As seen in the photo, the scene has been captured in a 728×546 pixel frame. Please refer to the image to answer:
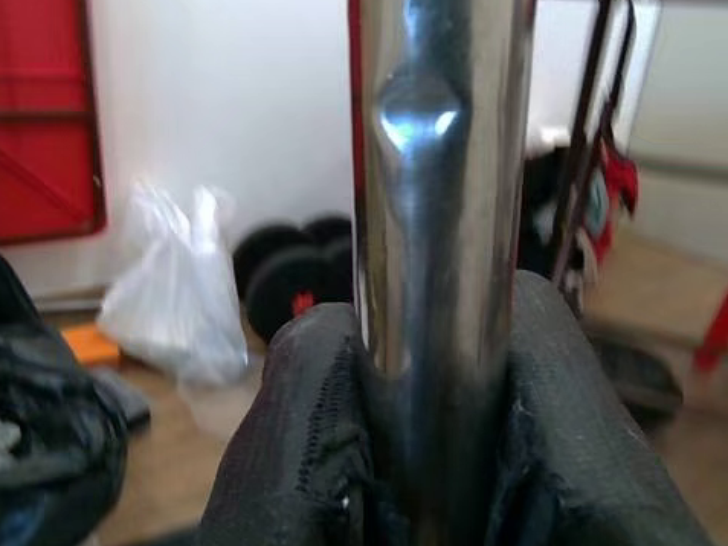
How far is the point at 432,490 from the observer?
6.8 cm

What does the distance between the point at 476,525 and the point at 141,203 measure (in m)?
1.183

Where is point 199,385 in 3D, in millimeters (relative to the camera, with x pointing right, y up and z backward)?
(-284, -193, -1055)

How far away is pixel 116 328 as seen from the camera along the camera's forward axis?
1.079 metres

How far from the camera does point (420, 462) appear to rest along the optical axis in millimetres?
67

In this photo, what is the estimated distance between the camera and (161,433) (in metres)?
0.952

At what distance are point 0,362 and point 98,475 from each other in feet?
0.630

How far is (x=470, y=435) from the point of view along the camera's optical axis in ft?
0.216

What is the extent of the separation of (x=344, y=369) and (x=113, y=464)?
0.633m

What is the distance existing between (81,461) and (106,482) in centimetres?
3.9

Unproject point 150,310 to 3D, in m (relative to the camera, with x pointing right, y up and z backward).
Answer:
(-0.379, -0.067, -1.084)

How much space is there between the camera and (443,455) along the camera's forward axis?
0.066 m

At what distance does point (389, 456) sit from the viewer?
6.8 centimetres

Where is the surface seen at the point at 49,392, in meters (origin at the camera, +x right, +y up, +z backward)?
(-0.343, -0.131, -0.660)

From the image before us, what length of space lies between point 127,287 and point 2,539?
0.580m

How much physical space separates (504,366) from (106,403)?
674mm

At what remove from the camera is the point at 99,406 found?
0.651m

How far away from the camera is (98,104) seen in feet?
3.685
